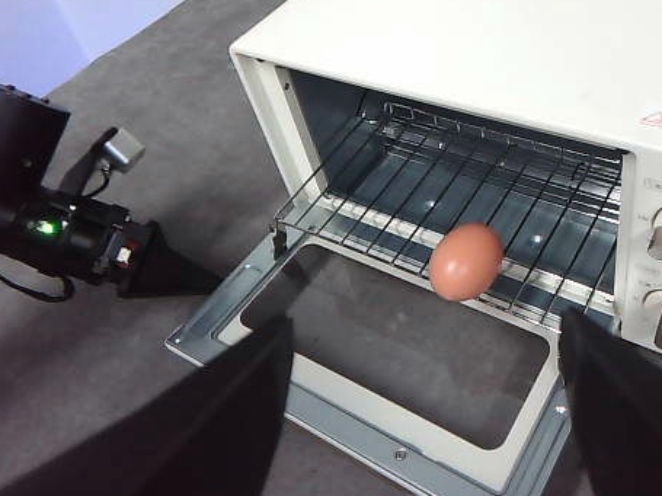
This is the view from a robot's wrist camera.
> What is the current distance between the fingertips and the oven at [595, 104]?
Estimated at 26.7 cm.
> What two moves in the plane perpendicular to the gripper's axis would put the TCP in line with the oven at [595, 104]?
You'd move 9.4 cm to the right and 2.3 cm down.
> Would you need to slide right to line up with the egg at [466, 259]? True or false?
true
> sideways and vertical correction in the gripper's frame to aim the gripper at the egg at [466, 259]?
The in-plane displacement from the gripper axis to the egg at [466, 259] amounts to 2.8 cm to the right and 14.1 cm down.
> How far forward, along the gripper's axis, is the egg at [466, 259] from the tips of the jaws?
Roughly 28.6 cm ahead of the tips.
